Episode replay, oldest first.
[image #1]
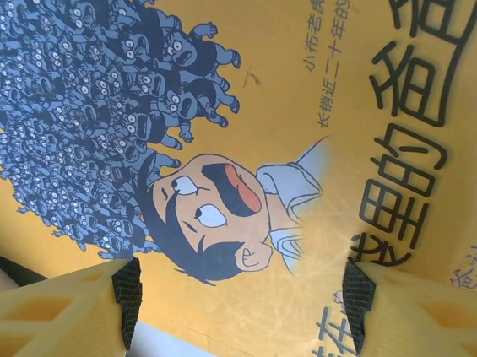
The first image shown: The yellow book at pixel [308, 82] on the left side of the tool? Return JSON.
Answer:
{"value": false}
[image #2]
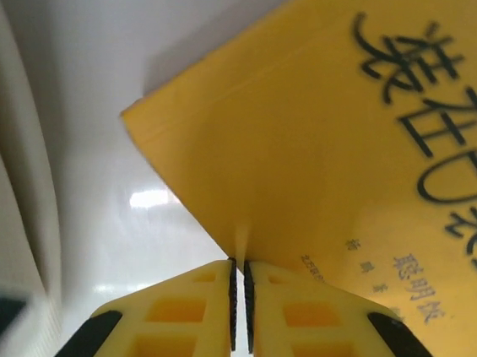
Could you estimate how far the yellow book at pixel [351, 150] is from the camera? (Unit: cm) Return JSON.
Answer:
{"value_cm": 8.0}
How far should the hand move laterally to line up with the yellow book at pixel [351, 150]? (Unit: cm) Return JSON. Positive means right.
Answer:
{"right_cm": 2.6}
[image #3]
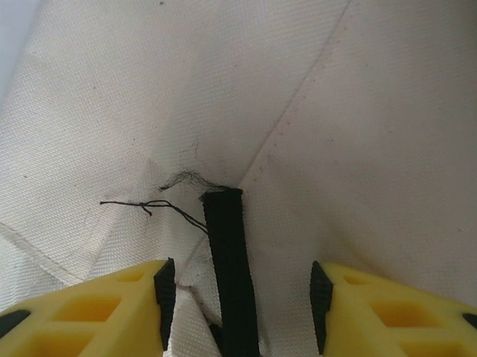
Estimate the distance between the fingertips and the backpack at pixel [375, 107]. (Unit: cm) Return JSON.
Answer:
{"value_cm": 6.0}
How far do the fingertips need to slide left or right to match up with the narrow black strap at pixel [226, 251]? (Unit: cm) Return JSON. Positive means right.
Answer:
{"right_cm": -0.5}
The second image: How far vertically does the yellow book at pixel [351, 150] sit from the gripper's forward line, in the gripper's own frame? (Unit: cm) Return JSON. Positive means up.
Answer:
{"up_cm": 3.8}
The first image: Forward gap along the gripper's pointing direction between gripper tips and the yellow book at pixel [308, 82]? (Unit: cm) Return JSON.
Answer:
{"value_cm": 0.8}
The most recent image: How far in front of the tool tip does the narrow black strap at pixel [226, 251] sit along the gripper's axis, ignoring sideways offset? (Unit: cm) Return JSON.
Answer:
{"value_cm": 0.8}
